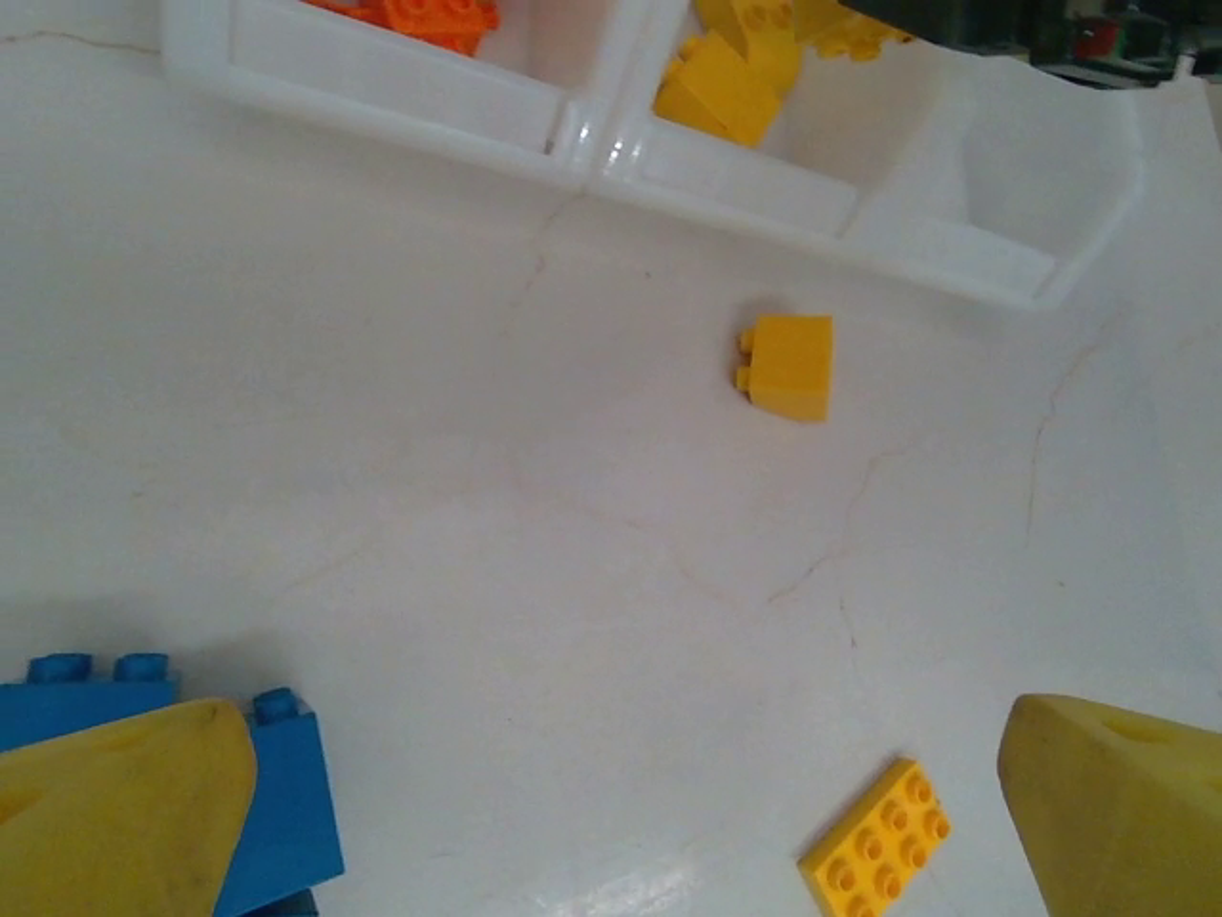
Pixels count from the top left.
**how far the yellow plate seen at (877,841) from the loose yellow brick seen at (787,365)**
I'd say 17.8 cm.

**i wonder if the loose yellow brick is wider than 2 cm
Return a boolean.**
True

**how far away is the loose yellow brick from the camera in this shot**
About 28.0 cm.

